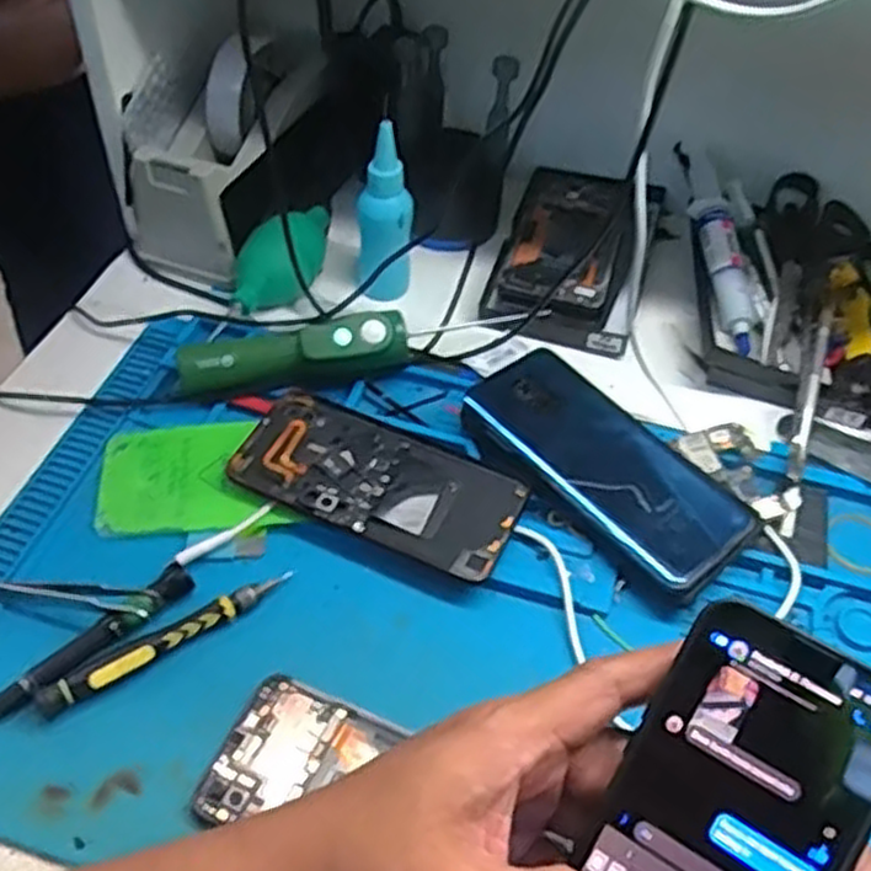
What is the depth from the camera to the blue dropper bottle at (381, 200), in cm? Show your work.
Opposite edges: (384, 119), (384, 302)
Physical size across the line of sight ≈ 11.7 cm
Size in pixels = 302 - 119 = 183 px
Focal length ≈ 890 px
Depth = focal length × physical size / size in pixels = 890 × 11.7 / 183 = 56.9 cm
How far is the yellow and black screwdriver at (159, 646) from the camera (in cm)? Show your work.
Opposite edges: (37, 710), (293, 572)
Physical size across the line of sight ≈ 14.1 cm
Size in pixels = √((293 - 37)² + (710 - 572)²) = 291 px
Depth = focal length × physical size / size in pixels = 890 × 14.1 / 291 = 43.1 cm
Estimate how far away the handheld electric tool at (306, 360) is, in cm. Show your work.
Opposite edges: (177, 380), (408, 336)
Physical size across the line of sight ≈ 14.1 cm
Size in pixels = √((408 - 177)² + (380 - 336)²) = 235 px
Depth = focal length × physical size / size in pixels = 890 × 14.1 / 235 = 53.4 cm
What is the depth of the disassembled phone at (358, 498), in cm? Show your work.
Opposite edges: (250, 433), (507, 541)
Physical size across the line of sight ≈ 15.5 cm
Size in pixels = √((507 - 250)² + (541 - 433)²) = 279 px
Depth = focal length × physical size / size in pixels = 890 × 15.5 / 279 = 49.4 cm
